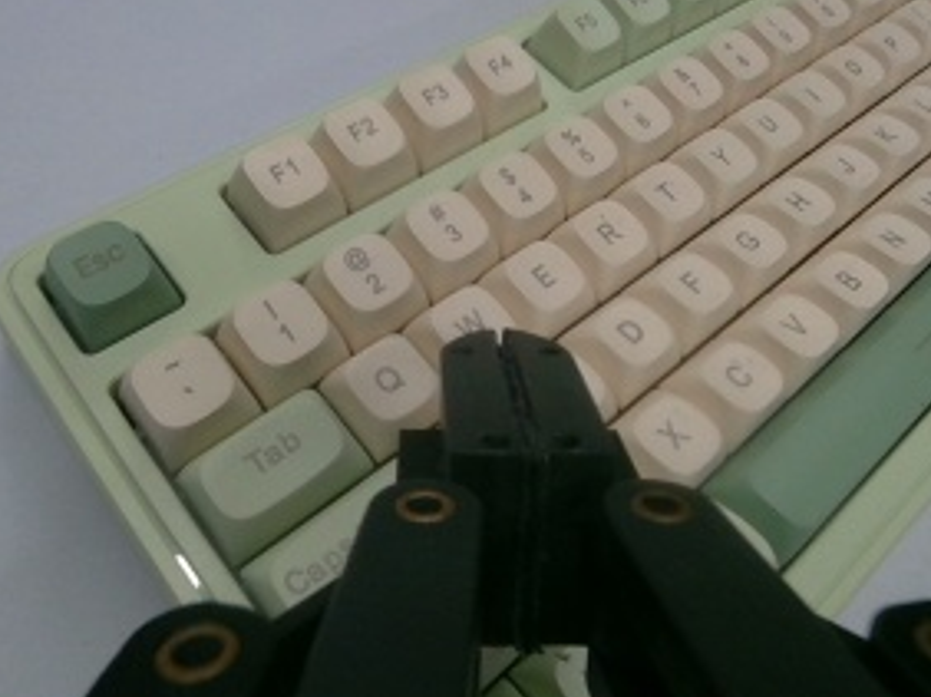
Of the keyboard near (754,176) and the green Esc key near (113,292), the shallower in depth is the green Esc key.
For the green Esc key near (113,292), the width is two centimetres.
